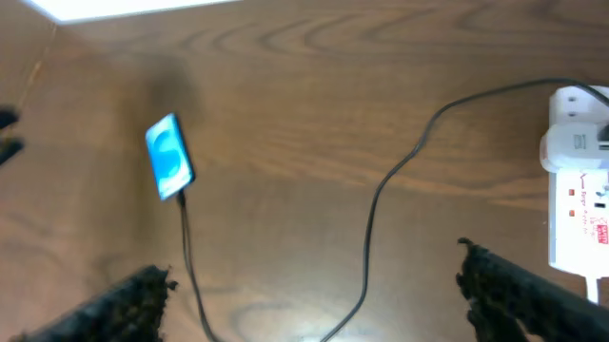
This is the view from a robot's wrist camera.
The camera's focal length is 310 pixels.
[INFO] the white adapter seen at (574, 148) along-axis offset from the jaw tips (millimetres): 217
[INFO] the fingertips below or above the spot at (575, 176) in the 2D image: below
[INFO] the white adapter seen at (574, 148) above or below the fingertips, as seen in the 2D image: above
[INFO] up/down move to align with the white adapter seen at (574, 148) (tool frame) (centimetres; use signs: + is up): -3.7
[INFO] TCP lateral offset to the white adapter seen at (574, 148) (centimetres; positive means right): +27.1
